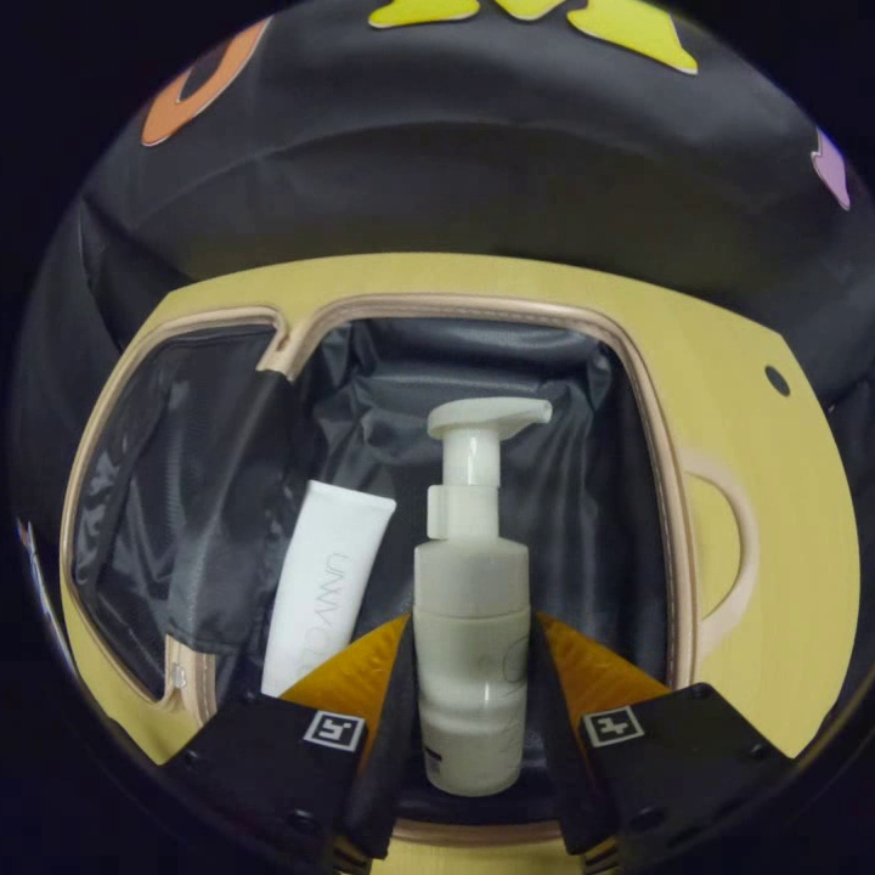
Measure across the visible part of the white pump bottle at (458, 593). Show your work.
Real span: about 3.7 cm
Endpoints: (414, 590), (530, 600)
Span in pixels = sqrt((530 - 414)^2 + (600 - 590)^2) = 116 px
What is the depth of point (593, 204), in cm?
40.0
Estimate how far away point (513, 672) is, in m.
0.114
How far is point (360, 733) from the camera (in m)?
0.068
